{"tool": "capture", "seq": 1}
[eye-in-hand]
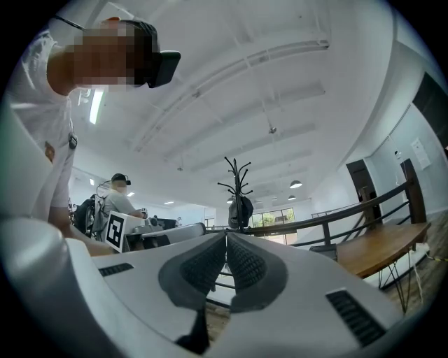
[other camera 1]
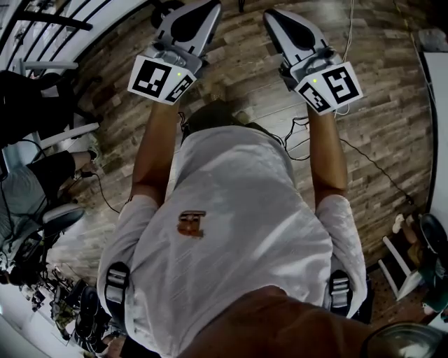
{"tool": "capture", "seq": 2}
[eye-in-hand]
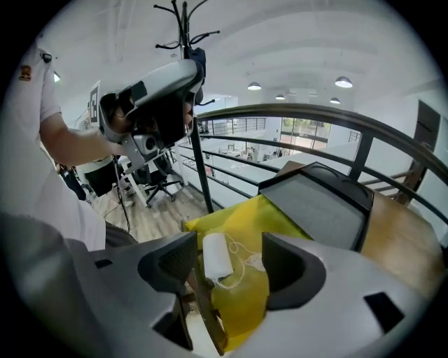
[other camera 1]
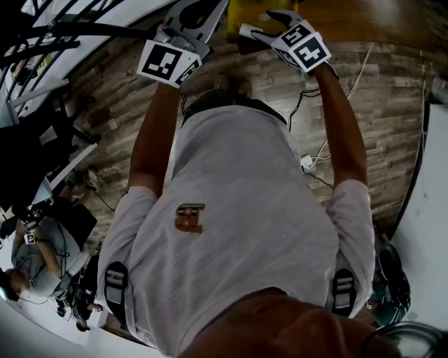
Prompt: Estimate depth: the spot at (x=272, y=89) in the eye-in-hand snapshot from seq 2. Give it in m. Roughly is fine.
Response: 4.8 meters

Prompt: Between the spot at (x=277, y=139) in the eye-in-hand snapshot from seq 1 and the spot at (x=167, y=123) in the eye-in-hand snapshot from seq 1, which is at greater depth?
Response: The spot at (x=277, y=139) in the eye-in-hand snapshot from seq 1

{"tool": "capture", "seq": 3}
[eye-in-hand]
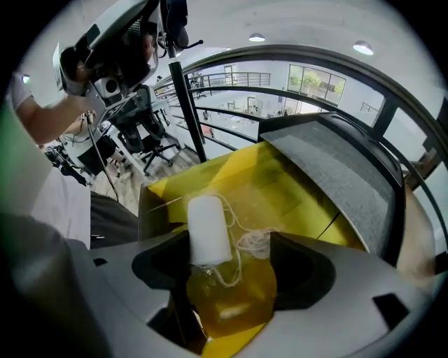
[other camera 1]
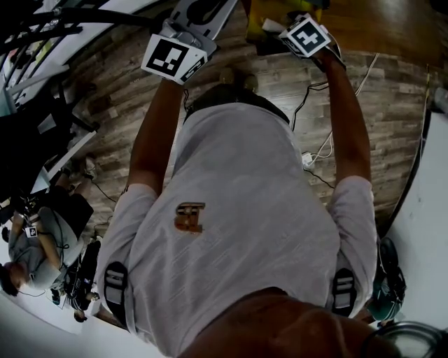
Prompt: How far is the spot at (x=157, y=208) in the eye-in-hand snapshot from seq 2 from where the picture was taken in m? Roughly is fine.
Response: 1.4 meters

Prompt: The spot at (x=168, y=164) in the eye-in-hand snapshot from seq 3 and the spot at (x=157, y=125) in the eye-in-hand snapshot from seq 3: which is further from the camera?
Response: The spot at (x=168, y=164) in the eye-in-hand snapshot from seq 3

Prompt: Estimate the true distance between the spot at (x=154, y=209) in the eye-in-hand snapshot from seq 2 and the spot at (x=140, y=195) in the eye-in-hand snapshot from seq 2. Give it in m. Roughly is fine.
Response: 0.3 meters

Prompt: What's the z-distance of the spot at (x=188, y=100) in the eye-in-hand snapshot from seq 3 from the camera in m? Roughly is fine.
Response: 0.4 meters

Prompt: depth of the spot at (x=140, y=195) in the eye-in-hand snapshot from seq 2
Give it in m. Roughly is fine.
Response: 1.3 meters

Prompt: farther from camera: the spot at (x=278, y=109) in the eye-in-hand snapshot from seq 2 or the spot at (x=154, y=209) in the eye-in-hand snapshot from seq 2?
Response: The spot at (x=154, y=209) in the eye-in-hand snapshot from seq 2

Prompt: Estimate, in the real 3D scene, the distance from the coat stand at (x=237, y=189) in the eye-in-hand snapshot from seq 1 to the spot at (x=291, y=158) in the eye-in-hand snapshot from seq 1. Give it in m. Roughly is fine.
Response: 5.4 meters

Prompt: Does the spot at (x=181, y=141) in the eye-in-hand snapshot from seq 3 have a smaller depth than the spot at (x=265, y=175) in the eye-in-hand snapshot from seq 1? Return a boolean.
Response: True

